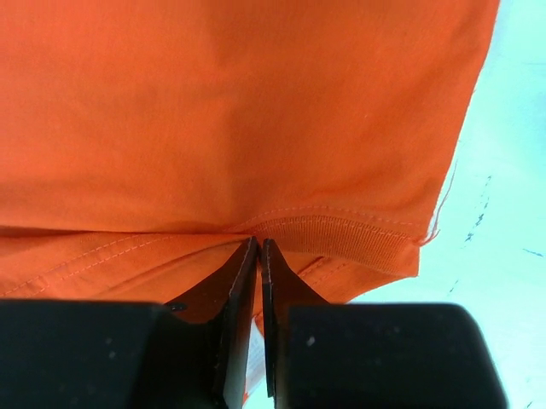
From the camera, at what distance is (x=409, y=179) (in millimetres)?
135

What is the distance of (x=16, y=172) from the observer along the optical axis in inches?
6.02

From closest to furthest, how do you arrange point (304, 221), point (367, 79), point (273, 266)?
point (273, 266) → point (367, 79) → point (304, 221)

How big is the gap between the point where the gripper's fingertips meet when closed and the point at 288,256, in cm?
2.0

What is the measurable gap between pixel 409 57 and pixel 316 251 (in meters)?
0.088

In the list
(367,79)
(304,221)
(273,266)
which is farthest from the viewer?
(304,221)

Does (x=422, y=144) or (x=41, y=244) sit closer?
(x=422, y=144)

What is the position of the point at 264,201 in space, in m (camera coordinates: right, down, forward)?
(-0.004, -0.004, 0.152)

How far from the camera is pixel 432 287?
0.556ft

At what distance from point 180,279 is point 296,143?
0.292 ft

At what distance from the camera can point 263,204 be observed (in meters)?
0.153

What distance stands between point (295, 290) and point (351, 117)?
7.9cm

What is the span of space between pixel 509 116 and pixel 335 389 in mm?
146

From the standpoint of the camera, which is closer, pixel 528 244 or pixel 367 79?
pixel 367 79

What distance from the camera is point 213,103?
5.36 inches

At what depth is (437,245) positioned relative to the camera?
15.9 centimetres

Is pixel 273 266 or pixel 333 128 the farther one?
pixel 333 128

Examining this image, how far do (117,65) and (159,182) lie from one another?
0.050 metres

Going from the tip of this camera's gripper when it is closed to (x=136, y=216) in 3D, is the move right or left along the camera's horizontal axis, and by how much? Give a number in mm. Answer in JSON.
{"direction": "left", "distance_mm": 58}

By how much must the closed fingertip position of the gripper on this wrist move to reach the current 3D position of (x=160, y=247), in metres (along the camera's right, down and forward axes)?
(-0.047, 0.001, 0.008)

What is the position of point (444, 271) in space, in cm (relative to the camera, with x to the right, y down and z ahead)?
(8.5, 3.1, 16.5)

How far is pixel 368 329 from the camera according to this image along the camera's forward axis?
32 millimetres

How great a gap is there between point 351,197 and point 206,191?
0.210 feet

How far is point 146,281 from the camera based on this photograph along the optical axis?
6.57 inches

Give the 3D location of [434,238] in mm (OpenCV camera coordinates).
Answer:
(76, 14, 157)

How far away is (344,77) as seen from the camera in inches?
5.08

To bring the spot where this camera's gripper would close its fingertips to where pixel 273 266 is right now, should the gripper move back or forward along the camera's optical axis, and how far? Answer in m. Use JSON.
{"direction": "back", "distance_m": 0.041}
